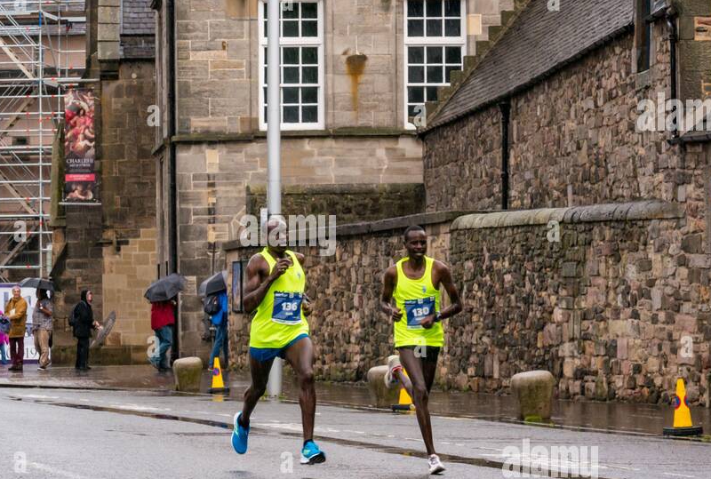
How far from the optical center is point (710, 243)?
21642mm

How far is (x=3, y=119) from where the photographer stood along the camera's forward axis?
205 feet

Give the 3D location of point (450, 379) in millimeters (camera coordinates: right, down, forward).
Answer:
(1438, 2121, 27647)

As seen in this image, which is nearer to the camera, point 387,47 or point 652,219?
point 652,219

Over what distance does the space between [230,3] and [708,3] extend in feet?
49.2

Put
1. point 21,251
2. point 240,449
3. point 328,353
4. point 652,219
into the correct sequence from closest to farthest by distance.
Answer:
point 240,449 < point 652,219 < point 328,353 < point 21,251

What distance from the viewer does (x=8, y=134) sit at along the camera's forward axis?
62.6 metres

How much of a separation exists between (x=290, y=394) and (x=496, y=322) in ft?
11.9

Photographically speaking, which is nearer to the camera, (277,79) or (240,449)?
(240,449)

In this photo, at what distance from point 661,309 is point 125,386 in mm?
11764

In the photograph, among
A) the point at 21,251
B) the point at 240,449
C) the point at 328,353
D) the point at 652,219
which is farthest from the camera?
the point at 21,251

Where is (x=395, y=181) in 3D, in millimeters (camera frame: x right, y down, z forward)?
(798, -1168, 36833)

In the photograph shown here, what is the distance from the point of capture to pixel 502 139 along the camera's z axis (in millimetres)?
31042

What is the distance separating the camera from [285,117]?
36650 mm

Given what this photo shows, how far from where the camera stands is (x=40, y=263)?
61.3 metres

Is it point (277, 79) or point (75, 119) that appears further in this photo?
point (75, 119)

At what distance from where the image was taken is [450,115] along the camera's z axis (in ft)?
112

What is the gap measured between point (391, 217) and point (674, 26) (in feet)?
48.0

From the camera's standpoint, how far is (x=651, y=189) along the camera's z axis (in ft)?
77.1

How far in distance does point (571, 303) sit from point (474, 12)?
46.7ft

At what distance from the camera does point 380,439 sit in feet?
57.1

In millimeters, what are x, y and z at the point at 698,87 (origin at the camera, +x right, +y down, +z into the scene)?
(4215, -1870, 22586)

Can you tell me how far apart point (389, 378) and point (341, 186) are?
22369 millimetres
